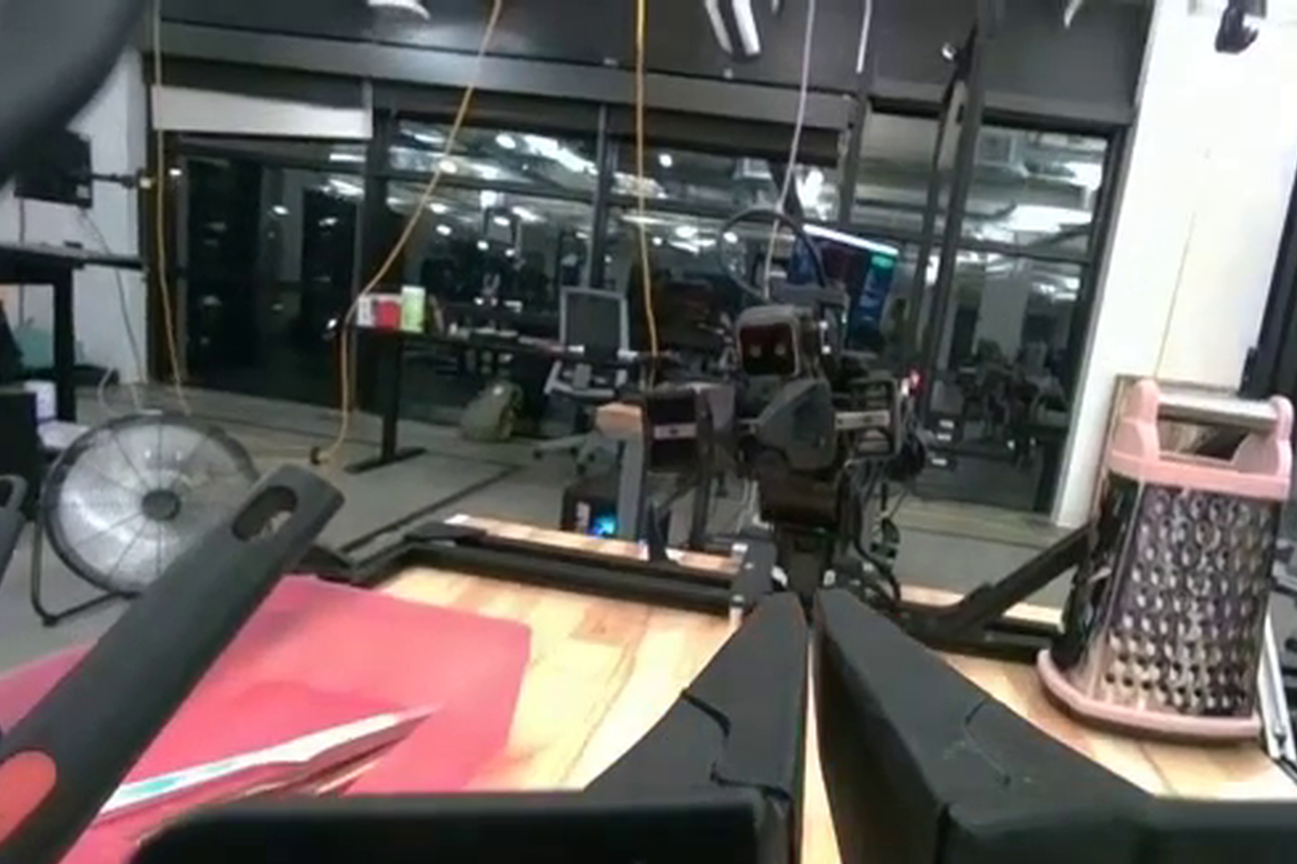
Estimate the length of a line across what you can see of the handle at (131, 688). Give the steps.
Actual size ≈ 2.4 cm
Edge pixels: (91, 651), (165, 719)
Size in the image = √((165 - 91)² + (719 - 651)²) = 100 px
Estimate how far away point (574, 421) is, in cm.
528.2
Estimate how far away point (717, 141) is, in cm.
496.7
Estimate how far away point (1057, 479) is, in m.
5.048
